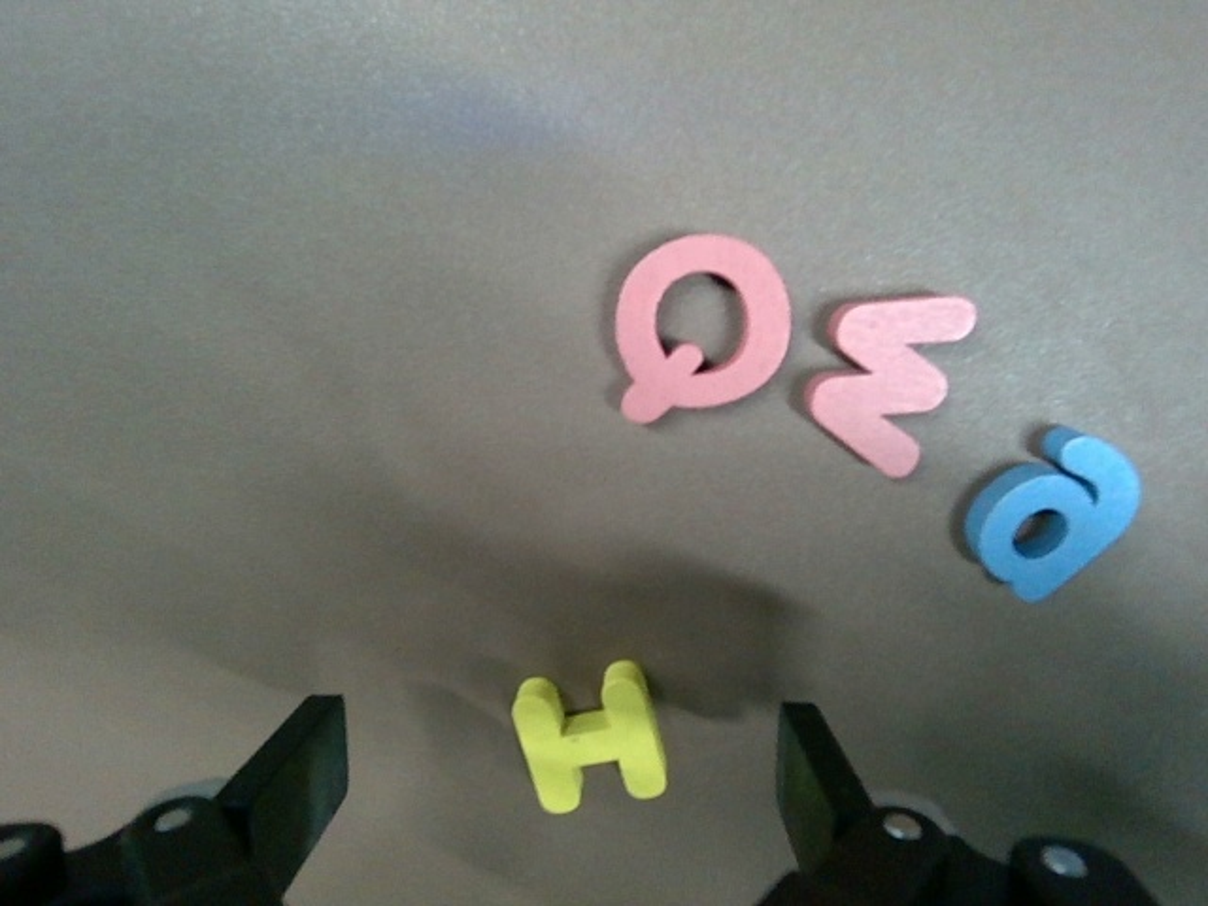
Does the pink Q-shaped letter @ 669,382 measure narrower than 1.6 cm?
nope

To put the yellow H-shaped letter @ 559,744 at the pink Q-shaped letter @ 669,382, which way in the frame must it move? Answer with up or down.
up

